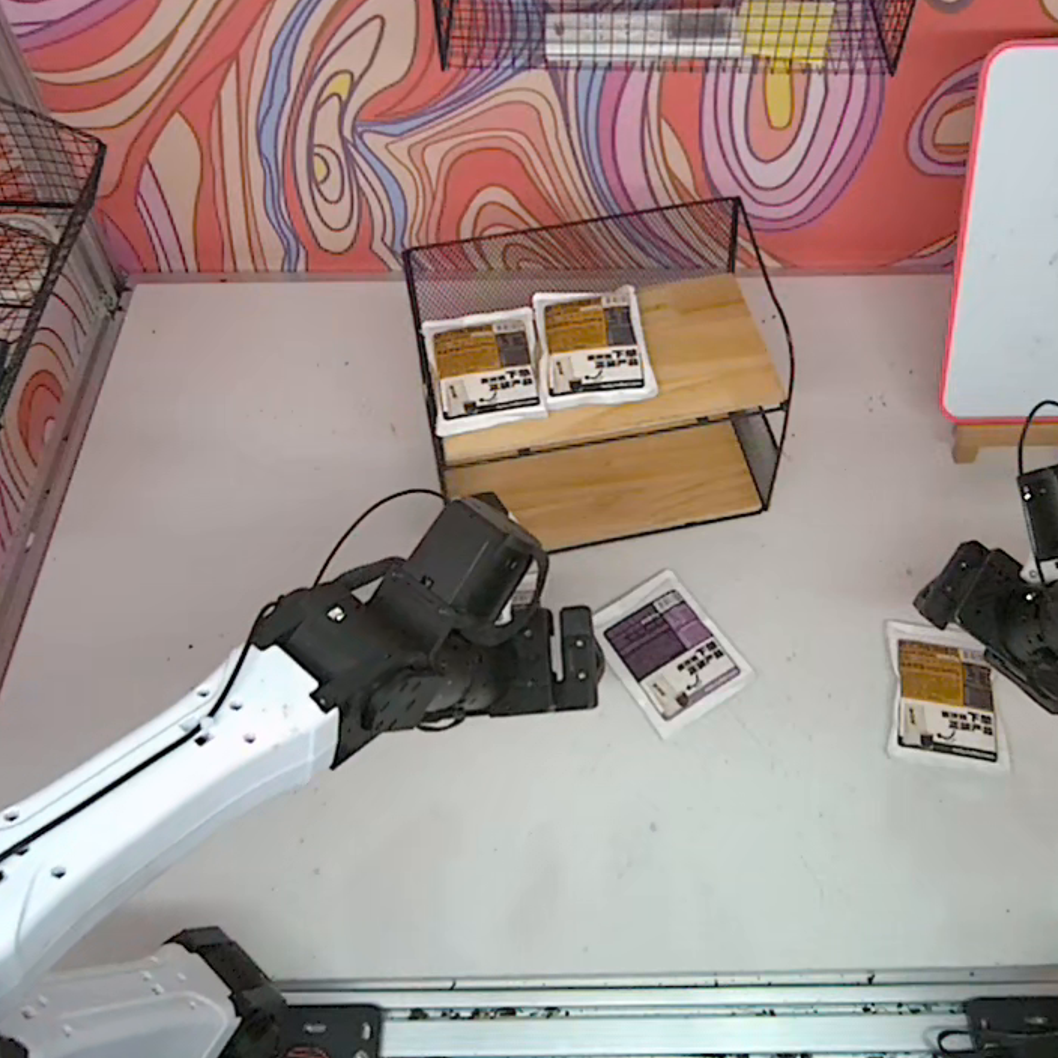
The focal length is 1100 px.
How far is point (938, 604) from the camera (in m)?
0.795
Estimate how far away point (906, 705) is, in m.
0.900
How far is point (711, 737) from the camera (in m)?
0.897
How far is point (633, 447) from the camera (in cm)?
90.6
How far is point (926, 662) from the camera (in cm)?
92.3
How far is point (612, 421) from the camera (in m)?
0.899
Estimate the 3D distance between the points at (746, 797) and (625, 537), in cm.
25.1
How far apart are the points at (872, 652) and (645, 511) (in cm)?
23.4
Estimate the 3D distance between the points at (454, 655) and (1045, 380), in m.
0.655
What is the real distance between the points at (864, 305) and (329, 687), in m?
0.883
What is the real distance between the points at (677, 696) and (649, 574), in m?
0.116
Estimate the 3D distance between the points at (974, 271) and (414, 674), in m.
0.647
